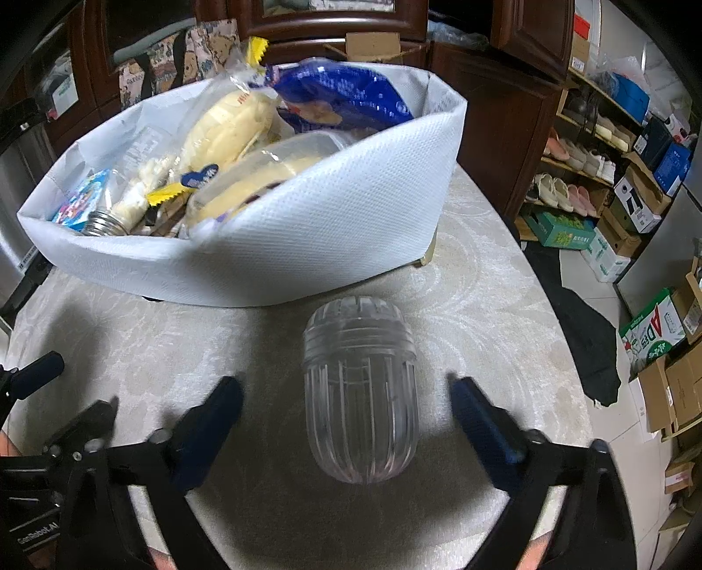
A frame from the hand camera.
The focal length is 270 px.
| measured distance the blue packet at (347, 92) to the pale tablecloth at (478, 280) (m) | 0.13 |
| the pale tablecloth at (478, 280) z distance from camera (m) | 0.15 |
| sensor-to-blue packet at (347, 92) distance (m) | 0.08 |
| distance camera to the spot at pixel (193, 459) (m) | 0.06 |
